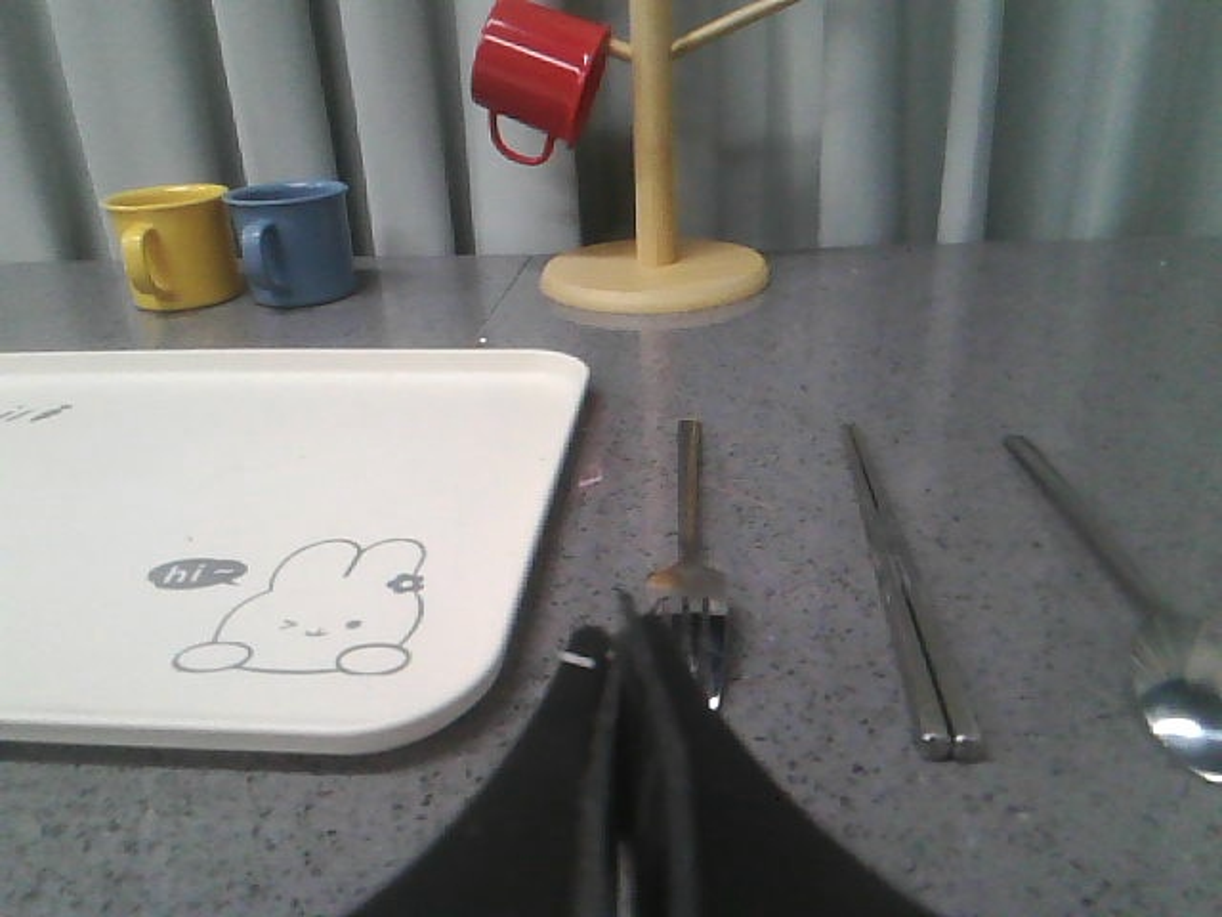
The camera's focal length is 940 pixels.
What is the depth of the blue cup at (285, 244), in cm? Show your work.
Real span ≈ 6.8 cm
Opposite edges: (240, 249), (350, 238)
Span in the image = sqrt((350 - 240)^2 + (249 - 238)^2) = 111 px
Distance from the camera = focal length * real span / span in the image = 940 * 6.8 / 111 = 57.6 cm
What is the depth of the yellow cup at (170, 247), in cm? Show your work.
Real span ≈ 6.7 cm
Opposite edges: (123, 256), (231, 236)
Span in the image = sqrt((231 - 123)^2 + (256 - 236)^2) = 110 px
Distance from the camera = focal length * real span / span in the image = 940 * 6.7 / 110 = 57.3 cm
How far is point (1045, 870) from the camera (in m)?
0.19
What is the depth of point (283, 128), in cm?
68.6
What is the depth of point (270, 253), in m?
0.58
